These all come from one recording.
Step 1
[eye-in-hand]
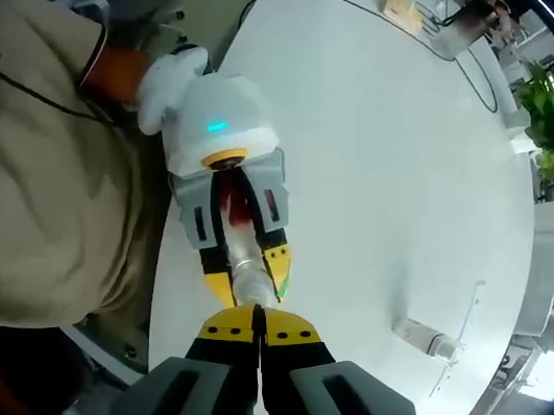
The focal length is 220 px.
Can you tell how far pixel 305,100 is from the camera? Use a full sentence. From the viewpoint of this photo, pixel 305,100 is 26.0 centimeters away.
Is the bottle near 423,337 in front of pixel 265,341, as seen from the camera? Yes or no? No.
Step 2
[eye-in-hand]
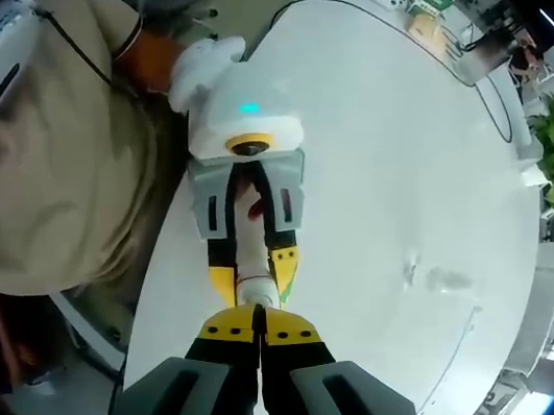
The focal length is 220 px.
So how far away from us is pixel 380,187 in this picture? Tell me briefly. Pixel 380,187 lies at roughly 25.8 centimeters from the camera.
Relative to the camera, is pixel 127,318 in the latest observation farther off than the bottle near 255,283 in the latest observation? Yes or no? Yes.
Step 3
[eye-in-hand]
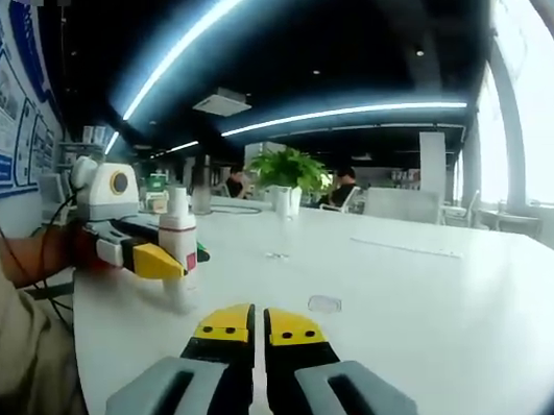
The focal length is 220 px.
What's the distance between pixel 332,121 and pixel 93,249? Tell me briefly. Between pixel 332,121 and pixel 93,249, the distance is 519.4 centimeters.
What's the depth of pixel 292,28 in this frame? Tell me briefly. Pixel 292,28 has a depth from the camera of 196.7 centimeters.
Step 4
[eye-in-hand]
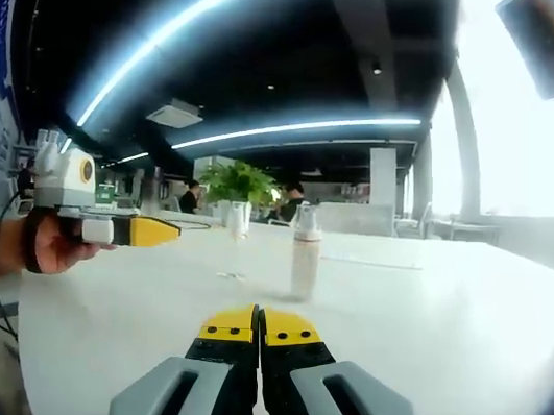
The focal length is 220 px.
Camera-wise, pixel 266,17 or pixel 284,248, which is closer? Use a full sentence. Of pixel 266,17 and pixel 284,248, the shallower in depth is pixel 284,248.
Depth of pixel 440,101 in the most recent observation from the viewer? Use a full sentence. The range from the camera to pixel 440,101 in the most recent observation is 257.6 centimeters.
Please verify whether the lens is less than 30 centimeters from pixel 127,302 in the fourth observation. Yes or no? Yes.
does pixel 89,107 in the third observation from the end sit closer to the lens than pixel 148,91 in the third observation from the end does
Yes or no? Yes.
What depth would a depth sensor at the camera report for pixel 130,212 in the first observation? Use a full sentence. Relative to the camera, pixel 130,212 in the first observation sits at a depth of 22.8 centimeters.
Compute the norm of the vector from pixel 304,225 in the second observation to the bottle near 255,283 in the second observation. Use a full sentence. A string stretched from pixel 304,225 in the second observation to the bottle near 255,283 in the second observation would measure 10.6 centimeters.
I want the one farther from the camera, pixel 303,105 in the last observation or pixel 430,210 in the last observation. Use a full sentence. Seen from the camera, of pixel 303,105 in the last observation and pixel 430,210 in the last observation the further one is pixel 303,105 in the last observation.
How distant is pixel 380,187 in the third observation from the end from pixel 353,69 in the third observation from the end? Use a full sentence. Pixel 353,69 in the third observation from the end and pixel 380,187 in the third observation from the end are 18.6 centimeters apart.
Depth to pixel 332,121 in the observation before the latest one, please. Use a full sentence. Pixel 332,121 in the observation before the latest one sits 472.3 centimeters from the camera.
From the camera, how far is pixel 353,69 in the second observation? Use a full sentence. Pixel 353,69 in the second observation lies at roughly 27.8 centimeters from the camera.
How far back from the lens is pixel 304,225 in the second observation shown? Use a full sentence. The range from the camera to pixel 304,225 in the second observation shown is 23.6 centimeters.
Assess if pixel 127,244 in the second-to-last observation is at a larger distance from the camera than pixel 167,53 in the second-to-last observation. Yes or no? No.
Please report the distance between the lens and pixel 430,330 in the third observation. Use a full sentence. The image puts pixel 430,330 in the third observation at a depth of 14.8 centimeters.
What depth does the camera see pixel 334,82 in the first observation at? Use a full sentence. The estimated depth of pixel 334,82 in the first observation from the camera is 27.2 centimeters.
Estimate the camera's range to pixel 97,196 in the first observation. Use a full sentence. Pixel 97,196 in the first observation has a depth from the camera of 18.7 centimeters.
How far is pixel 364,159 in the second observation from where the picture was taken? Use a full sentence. Along the camera's viewing axis, pixel 364,159 in the second observation is 25.9 centimeters out.
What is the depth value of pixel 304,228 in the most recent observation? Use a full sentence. The camera sees pixel 304,228 in the most recent observation at a depth of 28.5 centimeters.
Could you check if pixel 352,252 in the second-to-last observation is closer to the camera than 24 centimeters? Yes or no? No.
